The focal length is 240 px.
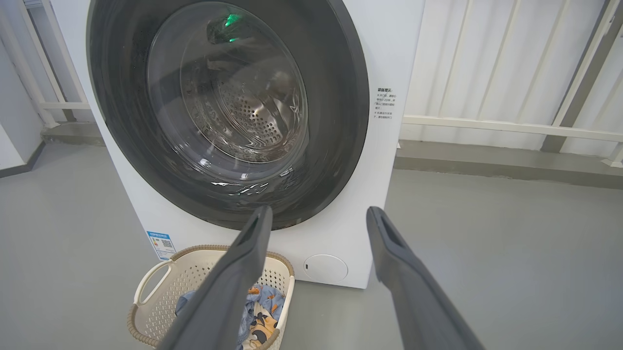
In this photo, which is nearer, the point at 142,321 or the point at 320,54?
the point at 320,54

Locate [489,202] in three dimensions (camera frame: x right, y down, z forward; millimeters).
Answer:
(715, 116, 937)

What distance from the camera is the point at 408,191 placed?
1.003m

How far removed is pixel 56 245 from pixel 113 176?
0.464m

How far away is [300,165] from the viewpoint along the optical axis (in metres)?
0.423

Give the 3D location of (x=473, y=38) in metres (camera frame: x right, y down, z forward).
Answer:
(0.675, -0.552, 0.963)

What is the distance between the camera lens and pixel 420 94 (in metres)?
1.098

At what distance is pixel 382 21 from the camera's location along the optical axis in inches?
12.40

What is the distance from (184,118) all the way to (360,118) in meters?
0.350

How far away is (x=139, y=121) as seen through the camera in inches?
17.36

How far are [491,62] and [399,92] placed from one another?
3.187 ft

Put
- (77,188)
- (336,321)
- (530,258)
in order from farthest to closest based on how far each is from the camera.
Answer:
1. (77,188)
2. (530,258)
3. (336,321)

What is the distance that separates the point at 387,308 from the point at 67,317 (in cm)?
75.1

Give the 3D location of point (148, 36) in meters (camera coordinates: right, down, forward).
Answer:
(-0.252, -0.218, 0.377)

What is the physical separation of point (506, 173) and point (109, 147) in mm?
1473

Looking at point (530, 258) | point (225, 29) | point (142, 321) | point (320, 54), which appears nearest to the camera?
point (320, 54)

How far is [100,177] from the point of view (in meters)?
1.133

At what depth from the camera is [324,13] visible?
11.28 inches

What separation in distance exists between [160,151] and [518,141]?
60.98 inches

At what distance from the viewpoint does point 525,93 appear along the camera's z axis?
1025 mm

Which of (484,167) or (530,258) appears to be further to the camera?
(484,167)

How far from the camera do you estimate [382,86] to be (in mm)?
354

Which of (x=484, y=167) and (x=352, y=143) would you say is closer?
(x=352, y=143)
